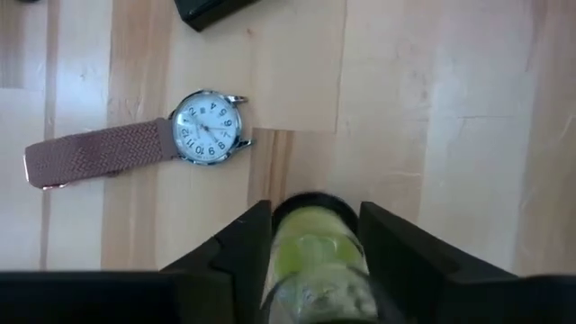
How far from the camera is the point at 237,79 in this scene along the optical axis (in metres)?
0.156

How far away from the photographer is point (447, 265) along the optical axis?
61 millimetres

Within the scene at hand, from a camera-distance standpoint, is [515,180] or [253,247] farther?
[515,180]

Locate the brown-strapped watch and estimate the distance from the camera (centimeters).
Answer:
(135, 147), 15.5 centimeters

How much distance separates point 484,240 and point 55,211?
24.1 centimetres

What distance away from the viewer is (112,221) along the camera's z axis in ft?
0.567

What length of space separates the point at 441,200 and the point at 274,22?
0.400 ft

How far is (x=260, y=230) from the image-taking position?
83mm

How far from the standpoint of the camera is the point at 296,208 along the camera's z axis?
0.498ft

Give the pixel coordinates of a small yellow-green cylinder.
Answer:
[310,247]

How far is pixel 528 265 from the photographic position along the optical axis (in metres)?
0.135

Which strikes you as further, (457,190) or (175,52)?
(175,52)

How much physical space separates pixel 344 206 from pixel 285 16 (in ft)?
0.332

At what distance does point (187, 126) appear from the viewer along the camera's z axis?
0.152m

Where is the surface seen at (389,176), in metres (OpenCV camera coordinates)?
(0.049, 0.006, 0.144)

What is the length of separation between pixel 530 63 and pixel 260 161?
0.439 feet

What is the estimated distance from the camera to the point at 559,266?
0.435 ft

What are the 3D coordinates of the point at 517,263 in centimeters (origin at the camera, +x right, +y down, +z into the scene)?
(10.6, 4.6, 13.5)

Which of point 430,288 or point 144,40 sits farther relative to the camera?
point 144,40
